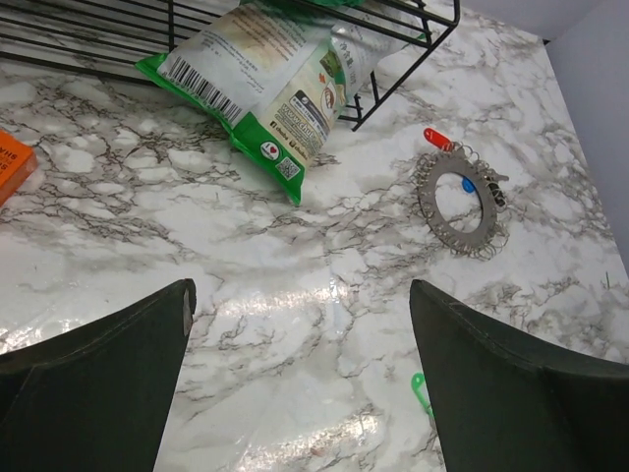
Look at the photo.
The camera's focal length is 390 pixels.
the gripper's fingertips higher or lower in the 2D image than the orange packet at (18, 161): lower
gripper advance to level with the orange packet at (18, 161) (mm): 140
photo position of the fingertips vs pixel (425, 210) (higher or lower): lower
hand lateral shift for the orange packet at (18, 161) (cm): left: 21.1
